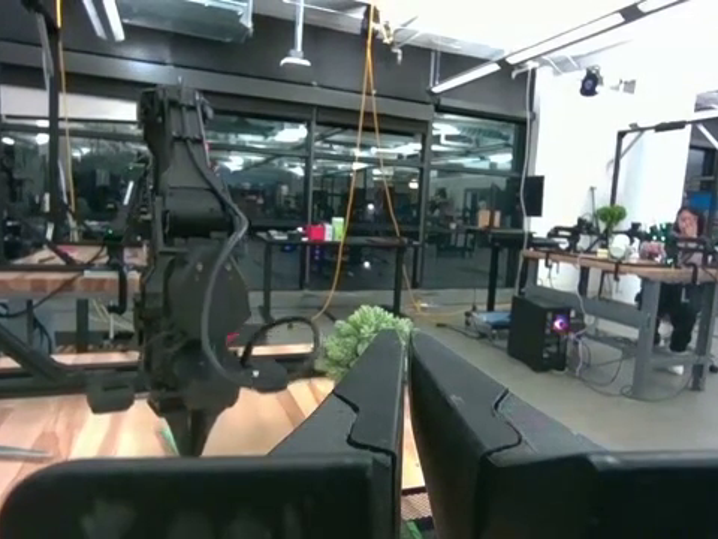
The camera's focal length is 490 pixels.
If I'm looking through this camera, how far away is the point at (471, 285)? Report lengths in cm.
The point at (471, 285) sits about 546.9 centimetres away.
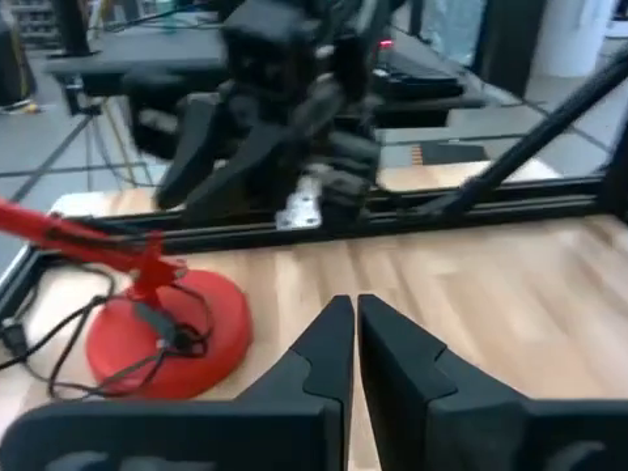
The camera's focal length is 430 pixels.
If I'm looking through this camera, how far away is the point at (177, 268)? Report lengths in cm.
The point at (177, 268) sits about 37.7 centimetres away.
